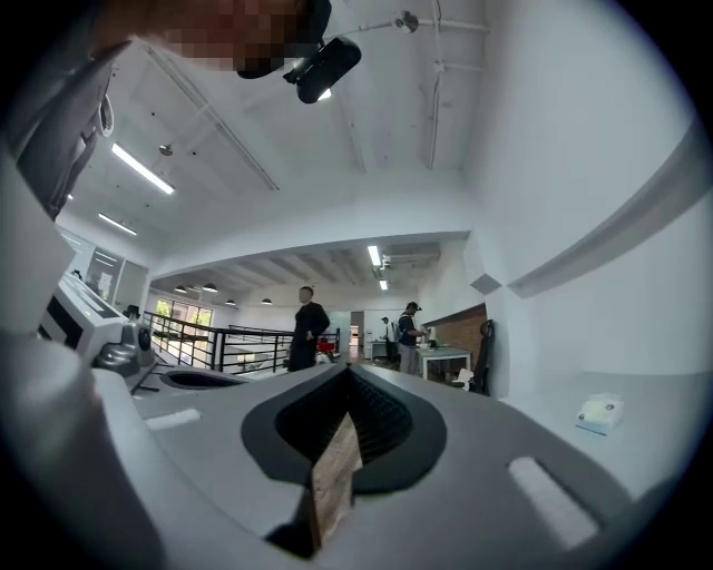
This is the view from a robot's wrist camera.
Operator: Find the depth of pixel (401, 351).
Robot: Maybe 301.7 cm.
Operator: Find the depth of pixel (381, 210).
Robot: Maybe 192.1 cm.
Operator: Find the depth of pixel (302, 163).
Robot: Maybe 216.0 cm.
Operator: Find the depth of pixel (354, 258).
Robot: Maybe 518.1 cm.
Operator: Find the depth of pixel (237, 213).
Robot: Maybe 268.7 cm.
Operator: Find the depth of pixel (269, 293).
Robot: Maybe 616.2 cm.
